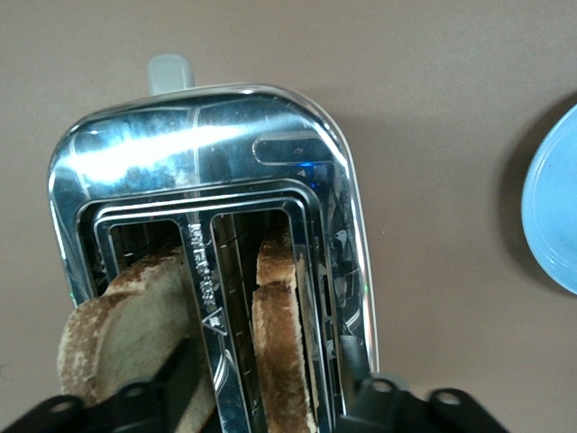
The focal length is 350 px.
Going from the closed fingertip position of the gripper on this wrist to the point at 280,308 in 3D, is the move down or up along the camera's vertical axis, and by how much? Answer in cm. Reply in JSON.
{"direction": "up", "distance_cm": 2.7}

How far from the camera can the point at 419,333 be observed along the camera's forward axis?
357mm

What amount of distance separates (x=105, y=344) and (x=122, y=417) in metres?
0.047

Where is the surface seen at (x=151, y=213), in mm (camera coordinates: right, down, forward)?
(-65, -3, 161)

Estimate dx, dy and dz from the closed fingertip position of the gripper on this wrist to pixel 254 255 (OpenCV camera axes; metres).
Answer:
(-0.010, -0.043, 0.031)

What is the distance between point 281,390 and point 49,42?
1.247ft

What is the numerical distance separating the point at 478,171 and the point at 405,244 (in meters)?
0.092

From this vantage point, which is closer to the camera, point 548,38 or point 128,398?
point 128,398

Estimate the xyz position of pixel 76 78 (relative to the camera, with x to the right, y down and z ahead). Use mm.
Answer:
(-208, -138, 335)

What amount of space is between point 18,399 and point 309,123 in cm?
53.0

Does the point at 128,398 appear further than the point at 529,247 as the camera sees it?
No

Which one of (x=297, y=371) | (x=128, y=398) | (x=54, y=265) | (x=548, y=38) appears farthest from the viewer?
(x=54, y=265)

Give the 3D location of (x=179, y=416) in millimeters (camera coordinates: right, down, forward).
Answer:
(-43, 76, 134)

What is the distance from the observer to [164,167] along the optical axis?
154mm

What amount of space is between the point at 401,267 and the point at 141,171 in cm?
26.5

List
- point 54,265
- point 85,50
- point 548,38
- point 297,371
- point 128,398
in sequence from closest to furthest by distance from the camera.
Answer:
1. point 128,398
2. point 297,371
3. point 548,38
4. point 85,50
5. point 54,265

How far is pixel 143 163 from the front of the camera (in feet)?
0.507

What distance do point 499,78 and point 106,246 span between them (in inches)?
12.72

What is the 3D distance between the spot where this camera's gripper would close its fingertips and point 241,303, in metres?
0.030

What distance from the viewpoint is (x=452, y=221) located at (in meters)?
0.326

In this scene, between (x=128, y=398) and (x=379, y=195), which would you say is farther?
(x=379, y=195)

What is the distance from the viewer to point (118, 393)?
11.2cm

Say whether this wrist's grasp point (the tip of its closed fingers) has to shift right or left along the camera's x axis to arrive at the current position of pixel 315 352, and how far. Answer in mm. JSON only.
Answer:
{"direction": "right", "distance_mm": 22}

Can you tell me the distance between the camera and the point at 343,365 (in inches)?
5.52

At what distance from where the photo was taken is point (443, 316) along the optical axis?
0.349 metres

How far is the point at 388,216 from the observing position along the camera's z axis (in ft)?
1.090

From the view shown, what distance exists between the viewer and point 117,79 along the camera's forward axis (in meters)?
0.331
